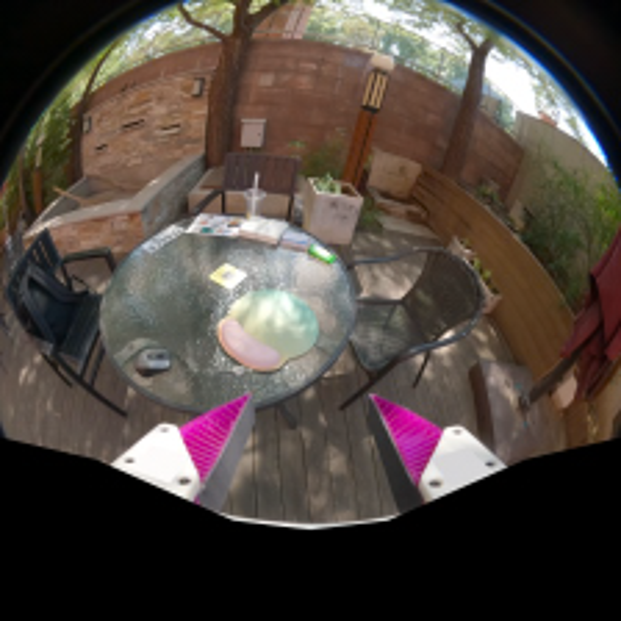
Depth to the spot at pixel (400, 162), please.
307 centimetres
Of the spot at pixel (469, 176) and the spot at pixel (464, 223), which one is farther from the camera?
the spot at pixel (469, 176)
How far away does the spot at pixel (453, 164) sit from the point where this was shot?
250 centimetres
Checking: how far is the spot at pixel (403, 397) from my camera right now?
131 centimetres
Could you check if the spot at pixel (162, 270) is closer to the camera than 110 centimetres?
yes
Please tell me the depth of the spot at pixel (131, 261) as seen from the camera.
65 centimetres
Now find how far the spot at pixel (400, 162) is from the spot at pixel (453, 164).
88 centimetres
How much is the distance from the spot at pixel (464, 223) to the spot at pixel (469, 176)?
189 centimetres
